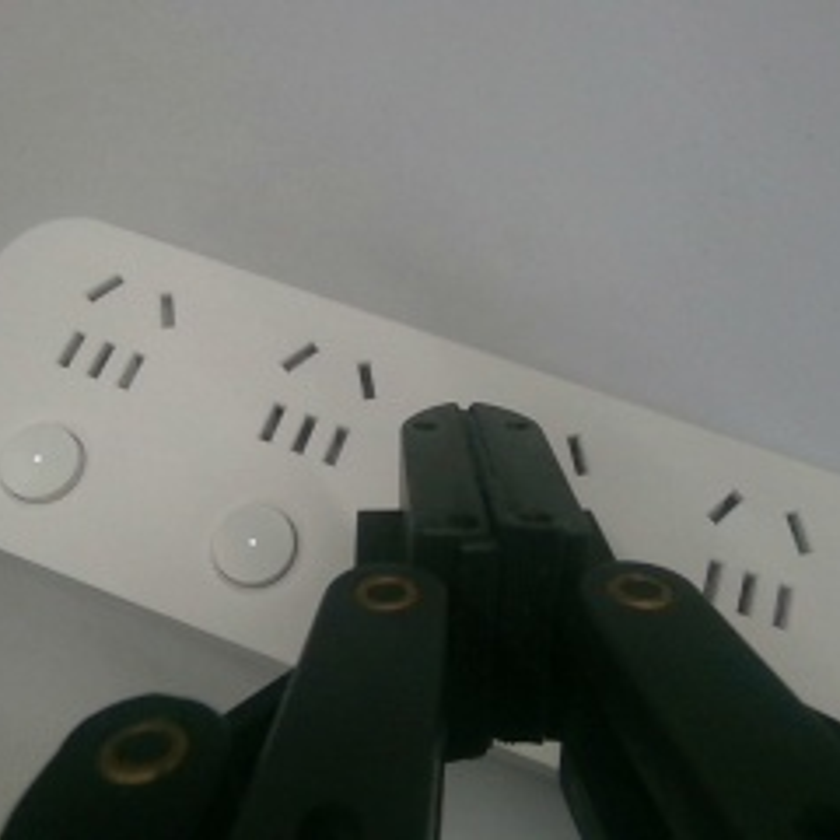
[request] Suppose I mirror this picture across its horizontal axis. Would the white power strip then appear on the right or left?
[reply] left
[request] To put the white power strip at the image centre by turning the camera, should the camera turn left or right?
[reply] left
